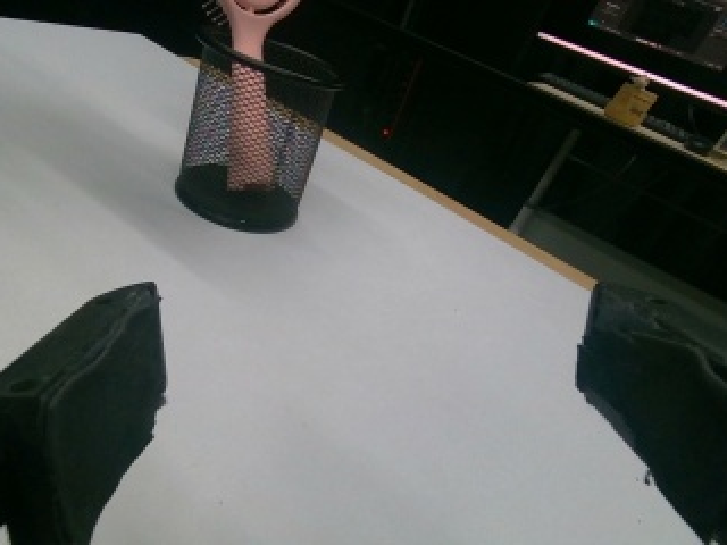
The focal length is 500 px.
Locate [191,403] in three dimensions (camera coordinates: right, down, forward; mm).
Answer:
(-65, 49, 182)

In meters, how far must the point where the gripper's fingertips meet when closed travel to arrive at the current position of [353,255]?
0.217

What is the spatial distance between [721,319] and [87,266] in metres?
1.803

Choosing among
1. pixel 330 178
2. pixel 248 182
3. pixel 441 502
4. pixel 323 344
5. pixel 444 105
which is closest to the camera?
pixel 441 502

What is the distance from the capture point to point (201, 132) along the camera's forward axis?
28.0cm

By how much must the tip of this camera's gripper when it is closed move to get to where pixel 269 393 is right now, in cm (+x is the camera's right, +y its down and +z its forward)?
(-4.0, 4.3, 8.8)

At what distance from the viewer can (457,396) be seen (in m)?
0.247

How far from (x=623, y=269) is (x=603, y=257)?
0.070m

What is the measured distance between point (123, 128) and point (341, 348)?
0.830ft

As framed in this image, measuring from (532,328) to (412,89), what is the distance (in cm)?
169.6

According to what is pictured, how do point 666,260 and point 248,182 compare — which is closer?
point 248,182

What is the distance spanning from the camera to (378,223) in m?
0.386

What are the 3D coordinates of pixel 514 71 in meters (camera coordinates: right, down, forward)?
(0.460, -0.615, 1.539)

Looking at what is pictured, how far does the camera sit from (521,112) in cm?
168.2

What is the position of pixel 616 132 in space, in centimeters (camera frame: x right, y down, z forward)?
(51.6, -28.6, 104.0)

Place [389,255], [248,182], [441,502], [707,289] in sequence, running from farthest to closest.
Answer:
[707,289] → [389,255] → [248,182] → [441,502]

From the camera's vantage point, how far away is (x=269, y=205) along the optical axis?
30.0 centimetres

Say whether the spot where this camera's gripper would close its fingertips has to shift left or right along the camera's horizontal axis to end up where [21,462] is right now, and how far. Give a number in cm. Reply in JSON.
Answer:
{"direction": "left", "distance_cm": 4.1}

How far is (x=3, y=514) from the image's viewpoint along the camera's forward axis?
55 mm

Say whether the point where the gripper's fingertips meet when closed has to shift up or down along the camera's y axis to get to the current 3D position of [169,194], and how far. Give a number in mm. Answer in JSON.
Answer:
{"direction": "up", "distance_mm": 56}

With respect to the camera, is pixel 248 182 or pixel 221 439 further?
pixel 248 182

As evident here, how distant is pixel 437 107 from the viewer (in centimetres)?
183.3

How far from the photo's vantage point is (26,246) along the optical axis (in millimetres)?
216

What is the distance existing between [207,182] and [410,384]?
164mm

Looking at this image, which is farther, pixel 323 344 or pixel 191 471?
pixel 323 344

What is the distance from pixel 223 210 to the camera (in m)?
0.293

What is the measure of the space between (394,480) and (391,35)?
46.36 inches
